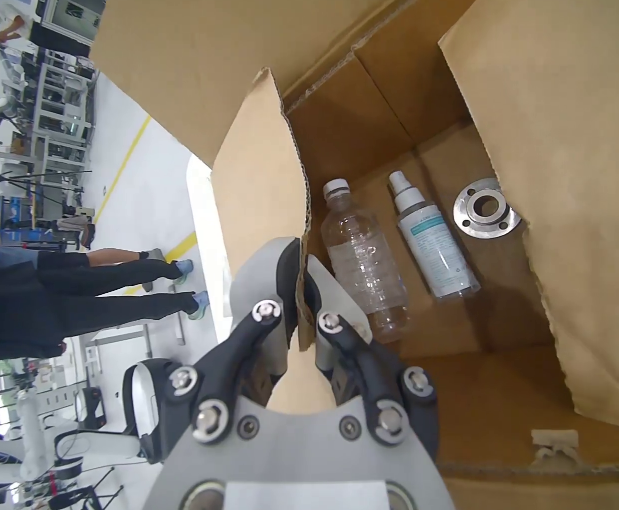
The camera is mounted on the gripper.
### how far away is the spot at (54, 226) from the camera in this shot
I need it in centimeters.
307.2 centimeters.

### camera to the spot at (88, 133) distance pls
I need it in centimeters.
352.1 centimeters.

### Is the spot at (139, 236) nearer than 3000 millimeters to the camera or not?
Yes.

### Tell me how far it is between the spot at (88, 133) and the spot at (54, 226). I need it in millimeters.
1615 millimeters.

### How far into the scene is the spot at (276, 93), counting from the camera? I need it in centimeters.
14.1 centimeters.

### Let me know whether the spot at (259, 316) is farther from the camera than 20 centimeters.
No.

